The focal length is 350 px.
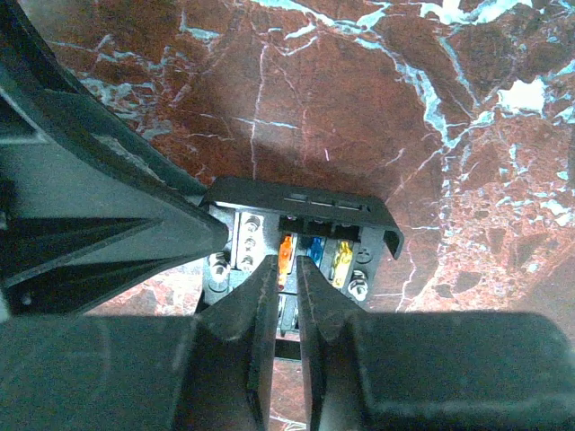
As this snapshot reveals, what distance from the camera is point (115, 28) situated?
14.3 centimetres

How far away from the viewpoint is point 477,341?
0.106 ft

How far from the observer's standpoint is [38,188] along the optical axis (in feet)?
0.275

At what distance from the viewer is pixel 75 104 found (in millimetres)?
116

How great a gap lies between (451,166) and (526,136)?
35 millimetres

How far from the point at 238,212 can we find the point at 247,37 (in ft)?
0.236

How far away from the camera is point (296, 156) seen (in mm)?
166

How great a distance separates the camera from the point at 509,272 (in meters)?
0.192

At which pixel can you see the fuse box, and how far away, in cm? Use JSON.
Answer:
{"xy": [296, 193], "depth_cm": 16.0}

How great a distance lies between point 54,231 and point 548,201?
0.681ft

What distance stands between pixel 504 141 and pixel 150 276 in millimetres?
162

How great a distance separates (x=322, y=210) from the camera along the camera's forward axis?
15.0 cm

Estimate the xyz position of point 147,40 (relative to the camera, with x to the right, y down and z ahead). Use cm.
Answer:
(-5.9, -7.4, 14.5)

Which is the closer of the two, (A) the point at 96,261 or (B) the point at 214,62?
(A) the point at 96,261

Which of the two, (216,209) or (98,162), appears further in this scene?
(216,209)

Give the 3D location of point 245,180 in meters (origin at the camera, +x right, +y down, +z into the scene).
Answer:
(-0.020, -0.017, 0.164)

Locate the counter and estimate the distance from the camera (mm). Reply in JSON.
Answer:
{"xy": [359, 90], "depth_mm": 152}

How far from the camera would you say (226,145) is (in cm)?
16.4

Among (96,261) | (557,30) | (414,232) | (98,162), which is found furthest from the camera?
(414,232)
